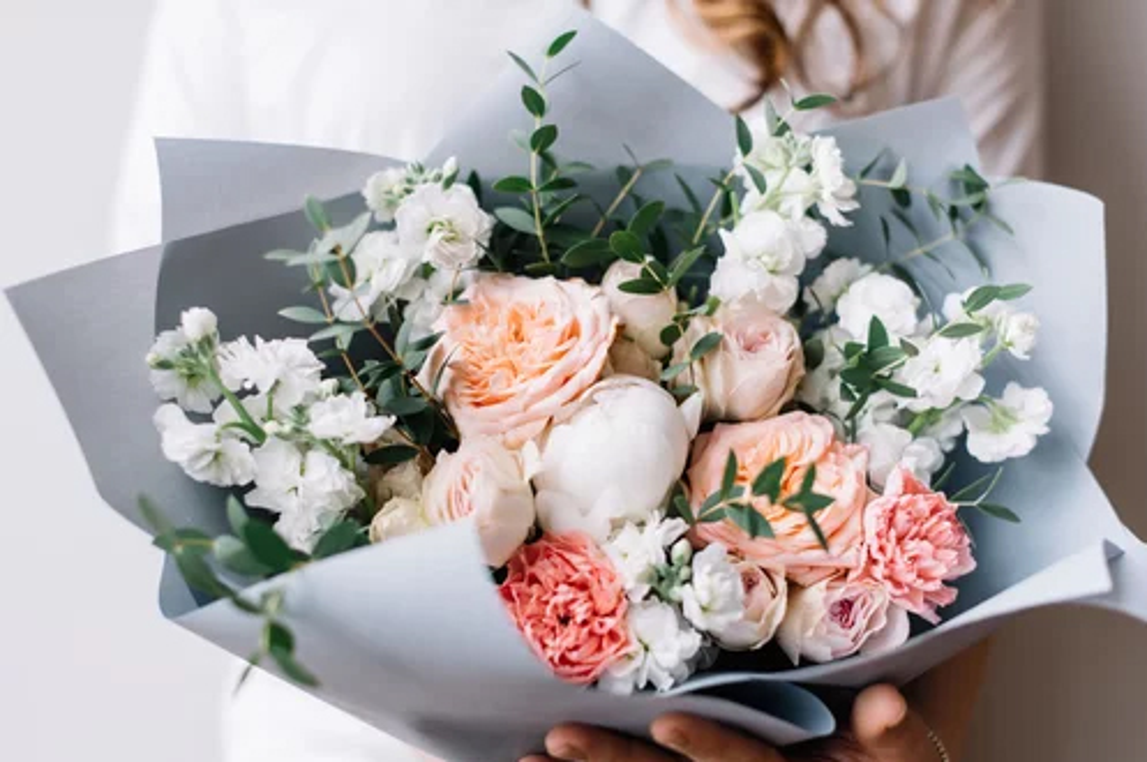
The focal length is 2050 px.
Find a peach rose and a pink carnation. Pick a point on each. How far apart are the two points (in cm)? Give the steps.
Peach rose: pixel (520, 354), depth ≈ 80.2 cm
Pink carnation: pixel (915, 546), depth ≈ 77.3 cm
Difference across the image ≈ 16.6 cm
Depth difference = 80.2 - 77.3 = 2.9 cm
Total distance = √(difference across the image² + depth difference²) = √(16.6² + 2.9²) = 16.9 cm
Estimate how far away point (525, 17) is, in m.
1.001
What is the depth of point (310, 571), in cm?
70.6
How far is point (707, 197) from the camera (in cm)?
88.6
